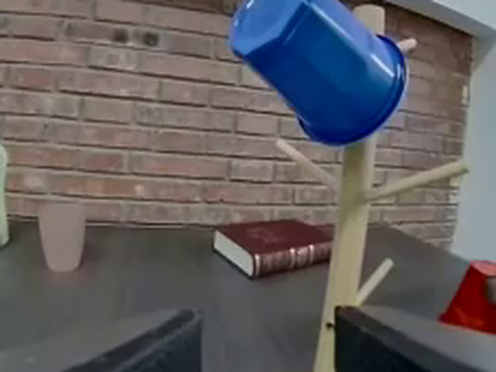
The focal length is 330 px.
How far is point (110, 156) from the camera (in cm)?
72.3
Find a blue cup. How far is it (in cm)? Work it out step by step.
Pixel: (339, 73)
Edge pixels: (284, 100), (352, 14)
Apparent size = √((352 − 284)² + (100 − 14)²) = 110 px
True size ≈ 5.1 cm
Distance = focal length × true size ÷ apparent size = 330 × 5.1 ÷ 110 = 15.3 cm
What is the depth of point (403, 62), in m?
0.164
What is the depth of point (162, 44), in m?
0.746
